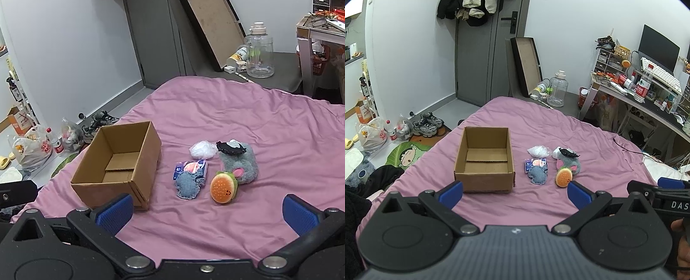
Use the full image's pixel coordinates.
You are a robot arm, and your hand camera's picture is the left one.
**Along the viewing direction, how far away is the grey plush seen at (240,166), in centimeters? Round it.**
around 41 centimeters

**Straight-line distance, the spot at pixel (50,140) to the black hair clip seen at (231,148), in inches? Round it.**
around 53 inches

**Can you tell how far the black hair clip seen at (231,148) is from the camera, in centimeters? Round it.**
around 43 centimeters

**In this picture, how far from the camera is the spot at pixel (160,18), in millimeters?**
around 1452 millimeters

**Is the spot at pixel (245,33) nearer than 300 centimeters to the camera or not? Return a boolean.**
true

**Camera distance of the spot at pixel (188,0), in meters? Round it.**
around 0.86 meters

